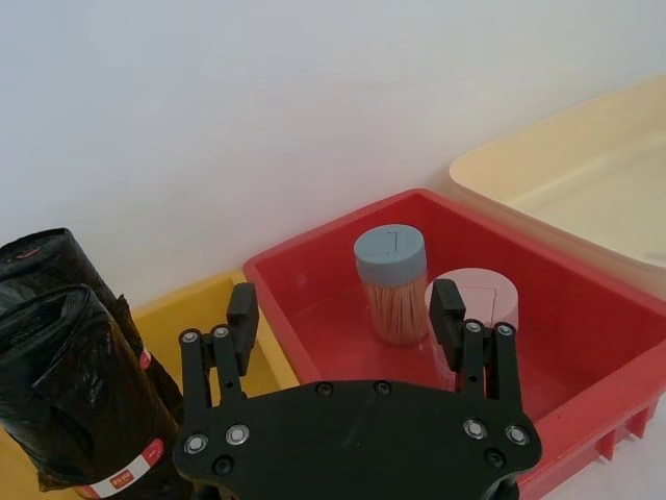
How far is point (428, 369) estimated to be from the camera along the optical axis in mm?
296

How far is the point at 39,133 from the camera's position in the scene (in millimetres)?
250

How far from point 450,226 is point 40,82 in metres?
0.30

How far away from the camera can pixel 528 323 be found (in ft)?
0.96

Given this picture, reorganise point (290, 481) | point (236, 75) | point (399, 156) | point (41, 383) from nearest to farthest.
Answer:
point (290, 481)
point (41, 383)
point (236, 75)
point (399, 156)

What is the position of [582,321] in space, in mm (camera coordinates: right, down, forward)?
(154, 43, 249)

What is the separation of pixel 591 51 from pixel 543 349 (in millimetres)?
367

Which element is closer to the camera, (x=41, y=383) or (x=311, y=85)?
(x=41, y=383)

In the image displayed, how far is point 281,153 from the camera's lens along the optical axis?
33.1cm

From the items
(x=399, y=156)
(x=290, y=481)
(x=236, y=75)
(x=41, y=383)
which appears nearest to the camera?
(x=290, y=481)

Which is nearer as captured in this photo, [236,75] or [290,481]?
[290,481]

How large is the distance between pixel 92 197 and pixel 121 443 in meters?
0.18

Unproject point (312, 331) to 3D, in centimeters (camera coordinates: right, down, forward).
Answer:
(-1.6, 6.8, 34.7)

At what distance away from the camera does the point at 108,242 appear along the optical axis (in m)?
0.29

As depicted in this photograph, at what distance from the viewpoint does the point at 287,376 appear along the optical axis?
0.23 meters

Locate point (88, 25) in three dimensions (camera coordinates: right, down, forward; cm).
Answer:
(-14.7, -13.7, 24.5)

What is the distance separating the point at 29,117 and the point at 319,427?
260mm

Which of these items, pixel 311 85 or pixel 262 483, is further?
pixel 311 85

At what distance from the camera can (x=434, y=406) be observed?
10.9 centimetres

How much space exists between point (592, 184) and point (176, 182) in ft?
1.43

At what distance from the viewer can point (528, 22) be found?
40.2cm

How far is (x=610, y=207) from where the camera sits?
0.41 m

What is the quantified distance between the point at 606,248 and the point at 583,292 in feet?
0.10
